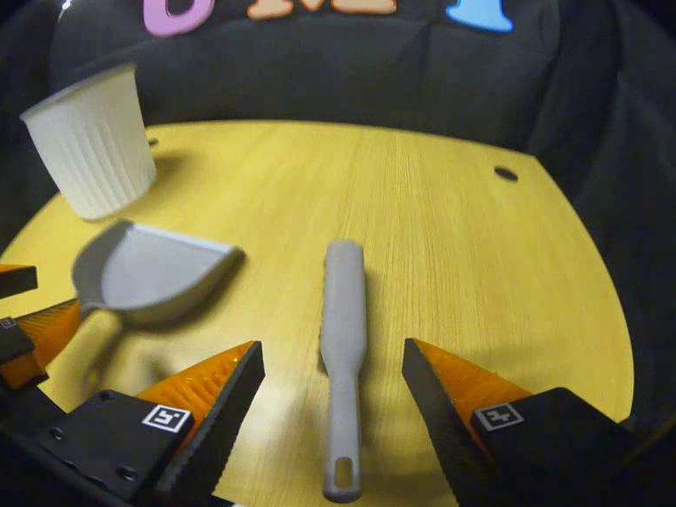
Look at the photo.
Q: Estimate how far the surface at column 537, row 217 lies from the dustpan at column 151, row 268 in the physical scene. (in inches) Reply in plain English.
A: The vector from the dustpan at column 151, row 268 to the surface at column 537, row 217 has a length of 17.9 in.
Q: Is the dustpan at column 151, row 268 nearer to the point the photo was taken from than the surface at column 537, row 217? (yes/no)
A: yes
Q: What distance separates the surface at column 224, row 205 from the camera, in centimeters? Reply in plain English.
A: Along the camera's viewing axis, the surface at column 224, row 205 is 30.1 cm out.
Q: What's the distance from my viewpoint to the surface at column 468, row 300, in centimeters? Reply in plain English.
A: Measured from the camera, the surface at column 468, row 300 is 22.4 cm away.
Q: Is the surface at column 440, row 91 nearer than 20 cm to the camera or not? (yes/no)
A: no
